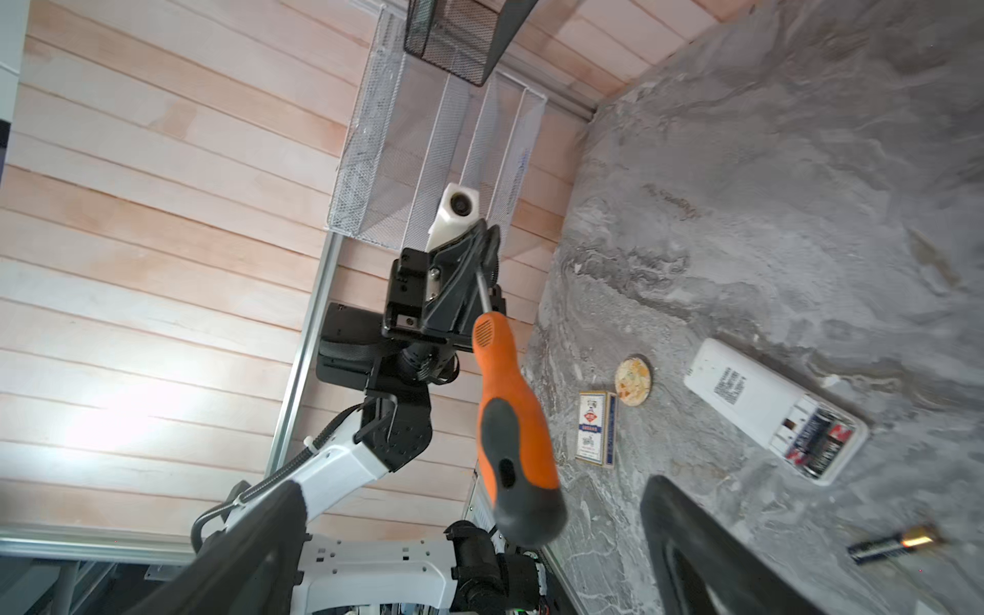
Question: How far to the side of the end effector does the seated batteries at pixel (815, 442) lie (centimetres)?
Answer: 25.8 to the right

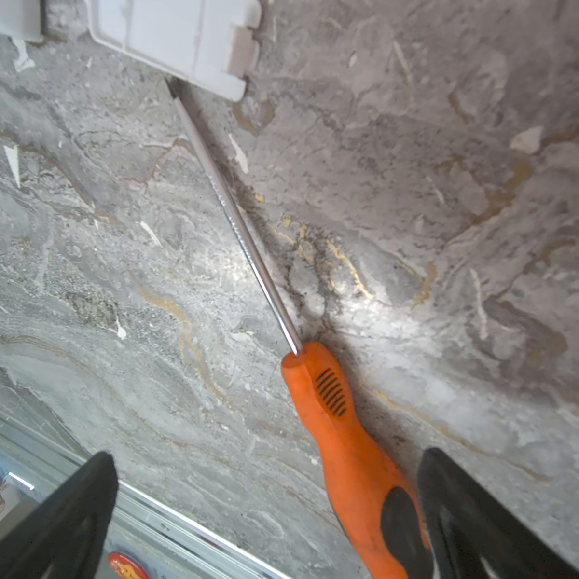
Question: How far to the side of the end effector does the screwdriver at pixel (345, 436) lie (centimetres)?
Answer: 3.0 to the right

